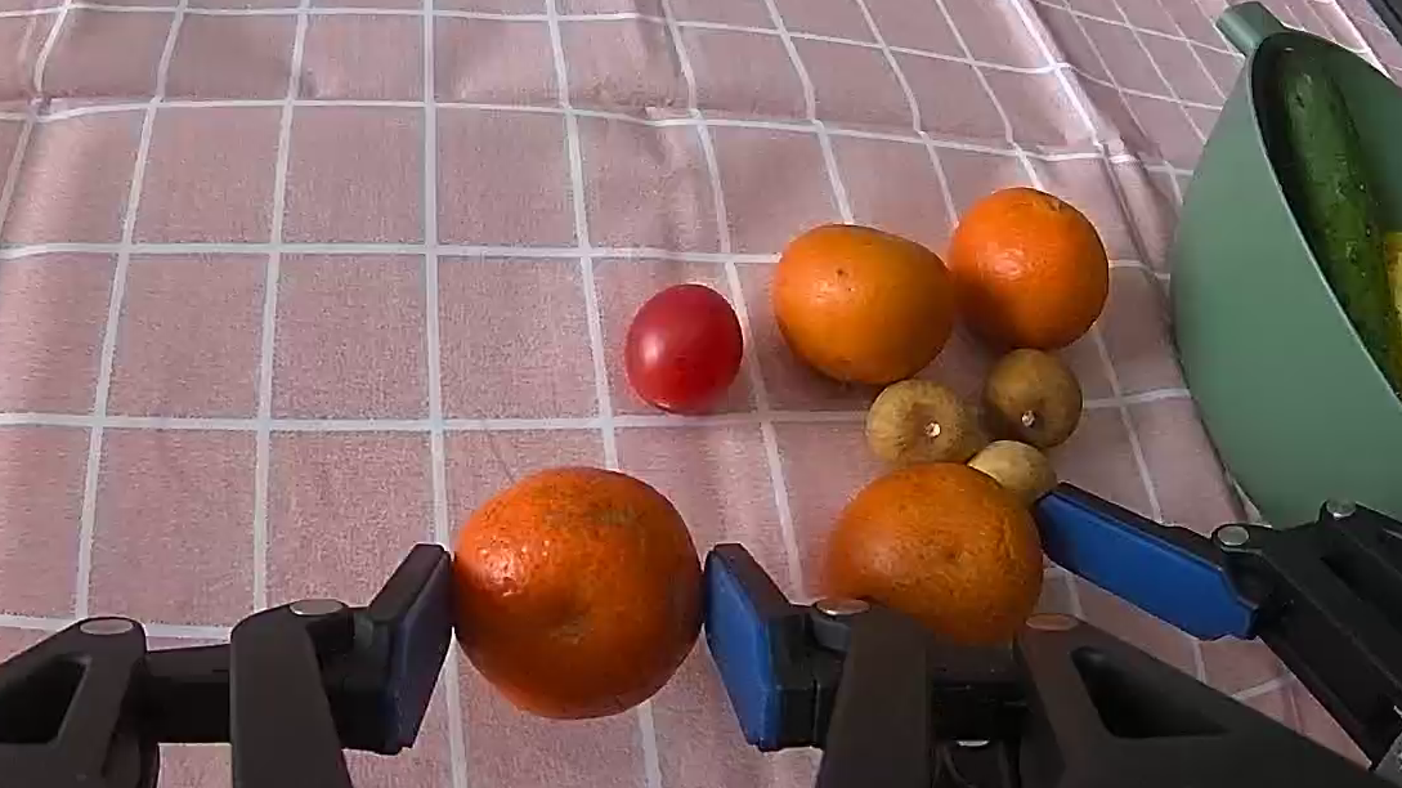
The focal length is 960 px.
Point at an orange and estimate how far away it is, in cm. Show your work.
Pixel: (578, 594)
Edges: (578, 466), (578, 719)
Size in the image = 719 − 466 = 253 px
Actual size ≈ 4.0 cm
Distance = focal length × actual size ÷ size in the image = 960 × 4.0 ÷ 253 = 15.2 cm
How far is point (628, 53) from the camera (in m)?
0.28
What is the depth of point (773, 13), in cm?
30.8
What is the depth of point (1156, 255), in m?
0.28
